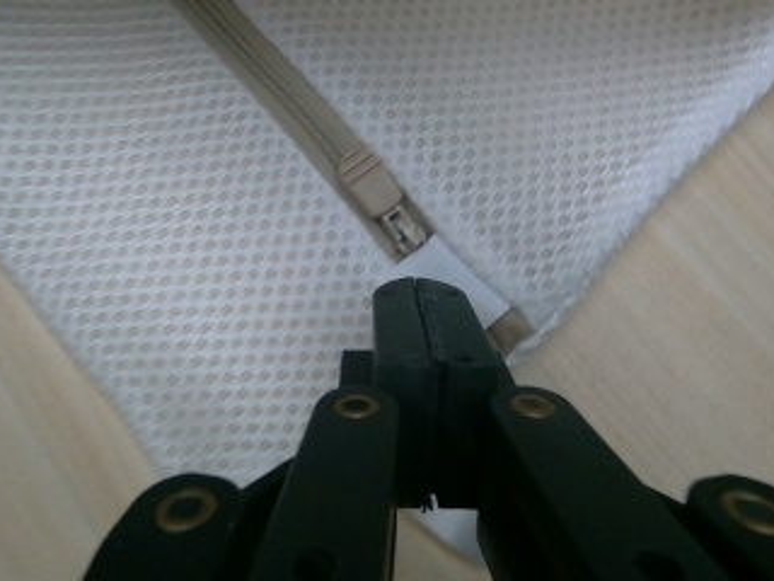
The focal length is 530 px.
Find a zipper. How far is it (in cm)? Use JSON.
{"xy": [339, 153], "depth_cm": 13.2}
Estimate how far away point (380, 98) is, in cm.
13.5
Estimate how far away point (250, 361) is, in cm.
12.3
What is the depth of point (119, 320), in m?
0.126
